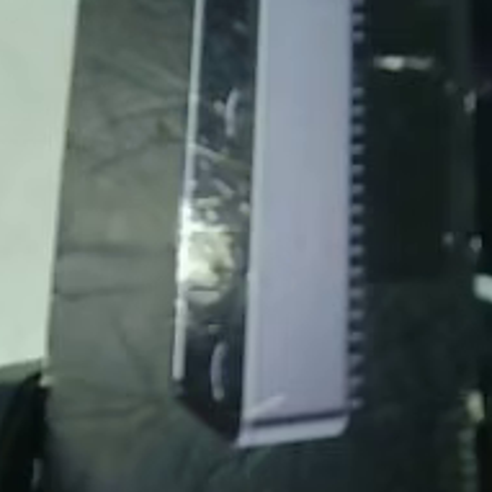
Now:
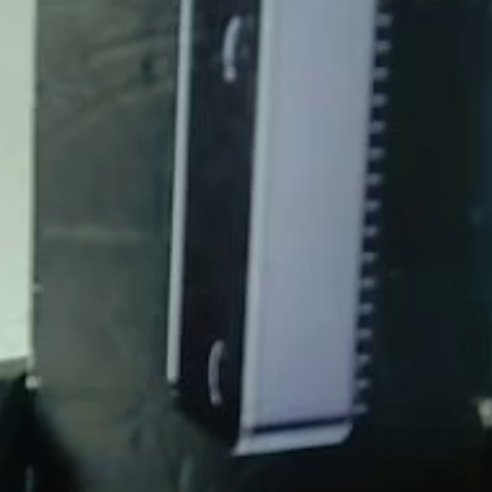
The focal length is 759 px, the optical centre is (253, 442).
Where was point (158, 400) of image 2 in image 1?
moved
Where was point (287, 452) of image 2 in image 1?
moved
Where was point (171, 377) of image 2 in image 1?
moved
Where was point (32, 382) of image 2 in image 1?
on the gripper
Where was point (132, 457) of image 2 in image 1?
moved
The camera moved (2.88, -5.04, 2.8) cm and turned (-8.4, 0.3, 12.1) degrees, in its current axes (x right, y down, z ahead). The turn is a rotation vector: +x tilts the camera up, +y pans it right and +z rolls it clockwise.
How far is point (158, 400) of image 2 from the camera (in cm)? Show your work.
In image 1: it moved, so can't triangulate
Estimated depth ≈ 9.0 cm
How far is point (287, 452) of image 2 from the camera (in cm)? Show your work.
In image 1: it moved, so can't triangulate
Estimated depth ≈ 8.9 cm
